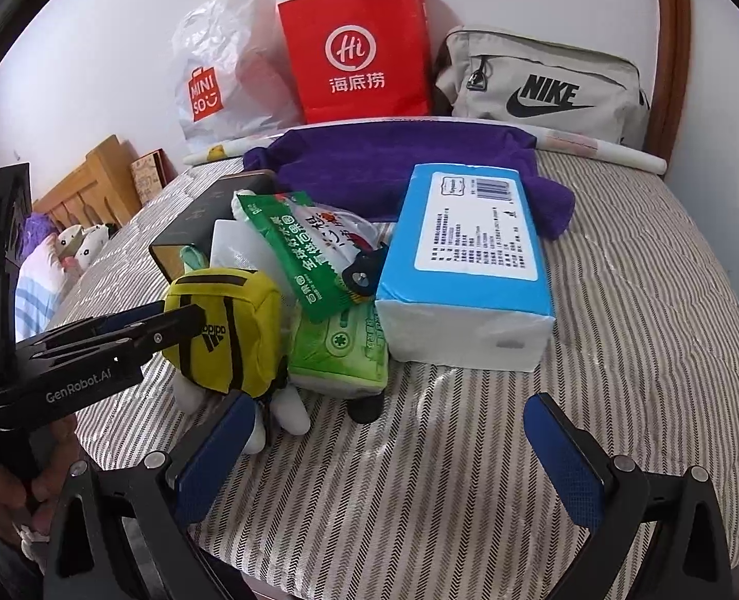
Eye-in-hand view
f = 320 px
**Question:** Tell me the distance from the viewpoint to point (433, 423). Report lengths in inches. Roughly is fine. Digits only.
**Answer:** 6

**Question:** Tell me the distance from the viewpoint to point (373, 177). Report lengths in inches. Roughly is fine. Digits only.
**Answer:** 14

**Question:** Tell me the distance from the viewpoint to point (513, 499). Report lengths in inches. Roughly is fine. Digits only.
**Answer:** 5

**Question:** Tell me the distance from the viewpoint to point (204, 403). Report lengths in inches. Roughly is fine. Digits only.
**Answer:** 7

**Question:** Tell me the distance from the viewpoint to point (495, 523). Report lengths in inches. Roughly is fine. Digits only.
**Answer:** 5

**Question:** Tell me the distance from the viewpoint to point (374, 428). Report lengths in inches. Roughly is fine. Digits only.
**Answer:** 7

